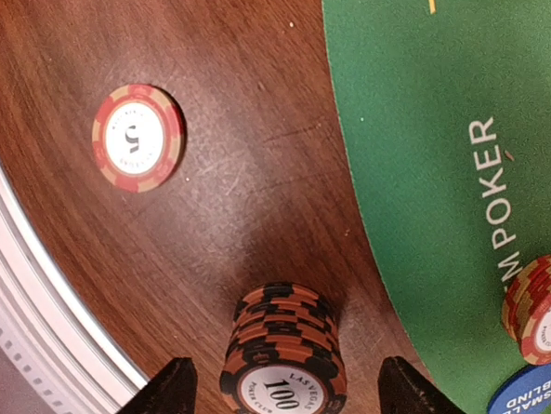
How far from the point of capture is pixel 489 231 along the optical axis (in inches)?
3.68

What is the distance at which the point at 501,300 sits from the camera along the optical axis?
0.099 m

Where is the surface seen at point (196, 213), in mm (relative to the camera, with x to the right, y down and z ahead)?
(-28, 2, 110)

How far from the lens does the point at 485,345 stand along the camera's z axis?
0.104 metres

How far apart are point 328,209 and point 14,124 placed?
15.3 centimetres

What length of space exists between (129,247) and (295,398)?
0.279ft

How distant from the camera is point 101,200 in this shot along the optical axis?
0.379 feet

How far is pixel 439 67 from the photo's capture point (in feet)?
0.275

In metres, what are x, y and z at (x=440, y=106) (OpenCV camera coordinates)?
(0.052, -0.032, 0.087)

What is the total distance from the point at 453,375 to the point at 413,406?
7.0cm

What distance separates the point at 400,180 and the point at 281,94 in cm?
4.7

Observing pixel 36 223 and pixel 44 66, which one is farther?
pixel 36 223

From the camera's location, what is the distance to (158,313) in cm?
12.5

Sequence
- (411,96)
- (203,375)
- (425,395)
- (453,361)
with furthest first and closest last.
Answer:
1. (203,375)
2. (453,361)
3. (411,96)
4. (425,395)

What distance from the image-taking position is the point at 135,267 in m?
0.121

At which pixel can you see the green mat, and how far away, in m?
(417, 127), 0.090 m

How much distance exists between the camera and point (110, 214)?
116 mm

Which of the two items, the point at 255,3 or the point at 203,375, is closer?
the point at 255,3
